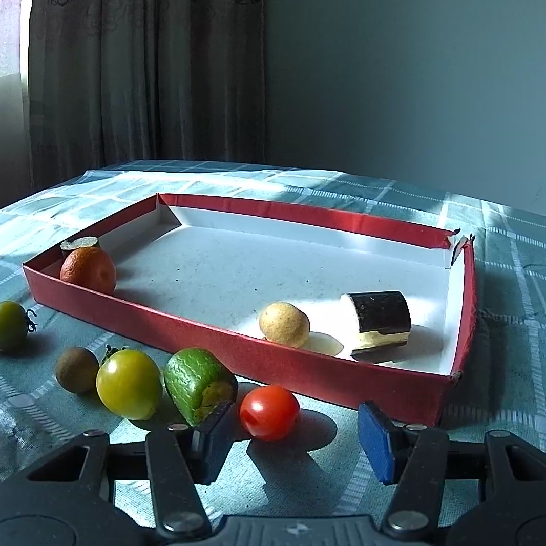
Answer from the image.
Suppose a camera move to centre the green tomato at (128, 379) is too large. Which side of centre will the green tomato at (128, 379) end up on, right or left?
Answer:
right
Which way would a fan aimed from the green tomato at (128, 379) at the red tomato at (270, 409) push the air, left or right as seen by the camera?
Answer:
right
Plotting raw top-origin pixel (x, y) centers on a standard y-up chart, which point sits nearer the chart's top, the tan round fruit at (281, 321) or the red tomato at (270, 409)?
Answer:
the red tomato
